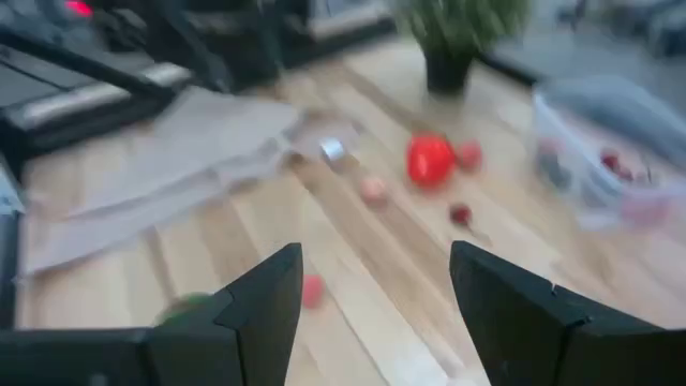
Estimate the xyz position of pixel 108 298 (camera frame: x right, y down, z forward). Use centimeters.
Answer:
(-24.0, 10.7, 35.1)

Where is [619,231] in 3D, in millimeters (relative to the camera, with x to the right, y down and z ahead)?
(293, 39, 366)

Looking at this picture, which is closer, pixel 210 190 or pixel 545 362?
pixel 545 362

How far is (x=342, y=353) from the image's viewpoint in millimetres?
300

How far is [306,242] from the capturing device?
0.382m

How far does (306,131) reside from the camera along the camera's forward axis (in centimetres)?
50.6

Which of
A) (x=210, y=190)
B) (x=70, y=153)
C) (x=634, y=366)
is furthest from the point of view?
(x=70, y=153)

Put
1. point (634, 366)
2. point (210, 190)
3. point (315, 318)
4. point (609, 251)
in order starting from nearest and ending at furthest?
point (634, 366), point (315, 318), point (609, 251), point (210, 190)

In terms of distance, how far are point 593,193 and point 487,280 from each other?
332 mm

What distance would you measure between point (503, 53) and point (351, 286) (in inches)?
20.09

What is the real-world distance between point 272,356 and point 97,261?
404mm

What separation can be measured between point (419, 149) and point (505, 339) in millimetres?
339

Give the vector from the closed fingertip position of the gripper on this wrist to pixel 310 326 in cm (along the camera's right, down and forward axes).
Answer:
(-4.1, 10.3, 20.9)

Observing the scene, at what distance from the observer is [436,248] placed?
0.367 metres

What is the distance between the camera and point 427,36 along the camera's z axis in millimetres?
452

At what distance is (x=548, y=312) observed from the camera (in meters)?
0.063

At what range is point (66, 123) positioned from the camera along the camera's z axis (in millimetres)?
547

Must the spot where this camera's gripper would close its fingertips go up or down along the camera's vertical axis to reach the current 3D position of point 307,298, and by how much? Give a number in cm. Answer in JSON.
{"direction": "down", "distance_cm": 7.9}

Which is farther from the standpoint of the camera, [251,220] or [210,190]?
[210,190]

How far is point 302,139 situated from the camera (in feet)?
1.622

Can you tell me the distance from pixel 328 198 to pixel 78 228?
29.3 centimetres

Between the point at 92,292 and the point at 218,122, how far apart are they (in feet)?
0.928

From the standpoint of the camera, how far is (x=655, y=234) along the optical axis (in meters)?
0.361

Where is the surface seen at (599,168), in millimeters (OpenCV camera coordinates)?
(235, -23, 316)

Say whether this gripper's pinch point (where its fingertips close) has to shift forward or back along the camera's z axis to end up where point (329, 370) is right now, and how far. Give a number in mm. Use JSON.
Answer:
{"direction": "forward", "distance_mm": 183}

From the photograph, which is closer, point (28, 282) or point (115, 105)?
point (28, 282)

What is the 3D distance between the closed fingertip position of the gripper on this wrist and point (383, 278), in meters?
0.249
